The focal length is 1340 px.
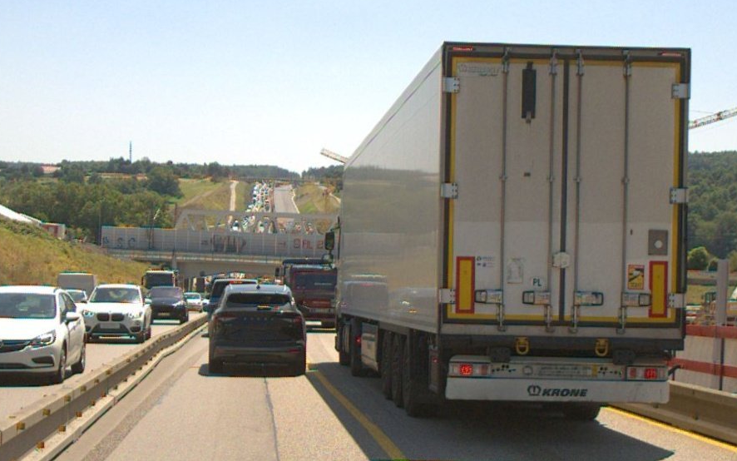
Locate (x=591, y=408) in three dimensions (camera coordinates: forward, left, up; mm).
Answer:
(16513, -2716, -2070)

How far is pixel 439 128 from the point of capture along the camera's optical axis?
553 inches

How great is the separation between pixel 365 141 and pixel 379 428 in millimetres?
8687

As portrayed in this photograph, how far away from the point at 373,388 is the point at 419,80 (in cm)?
676

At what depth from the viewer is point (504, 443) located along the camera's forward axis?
13.8 m

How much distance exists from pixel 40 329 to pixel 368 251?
5.49m

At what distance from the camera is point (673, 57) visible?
13.9 metres

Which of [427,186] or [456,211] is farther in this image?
[427,186]

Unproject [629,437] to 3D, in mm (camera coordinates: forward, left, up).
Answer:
(14805, -2839, -2150)

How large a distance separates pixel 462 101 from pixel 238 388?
28.2 feet

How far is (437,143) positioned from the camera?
14422 mm

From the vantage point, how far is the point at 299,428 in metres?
14.8

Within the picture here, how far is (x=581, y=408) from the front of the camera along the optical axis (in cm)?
1669

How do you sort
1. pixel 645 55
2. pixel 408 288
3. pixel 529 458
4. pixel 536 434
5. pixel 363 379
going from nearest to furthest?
pixel 529 458
pixel 645 55
pixel 536 434
pixel 408 288
pixel 363 379

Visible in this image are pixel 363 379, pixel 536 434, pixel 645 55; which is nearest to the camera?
pixel 645 55

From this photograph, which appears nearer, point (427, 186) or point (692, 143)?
point (692, 143)

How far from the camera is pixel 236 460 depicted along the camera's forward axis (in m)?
11.9

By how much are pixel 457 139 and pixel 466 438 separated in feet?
10.1

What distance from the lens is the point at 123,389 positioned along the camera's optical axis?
60.2ft

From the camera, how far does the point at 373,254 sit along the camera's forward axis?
2114 cm

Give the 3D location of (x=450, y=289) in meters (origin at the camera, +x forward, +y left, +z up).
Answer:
(13.46, -0.82, -0.56)

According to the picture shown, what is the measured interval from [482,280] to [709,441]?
3.17m
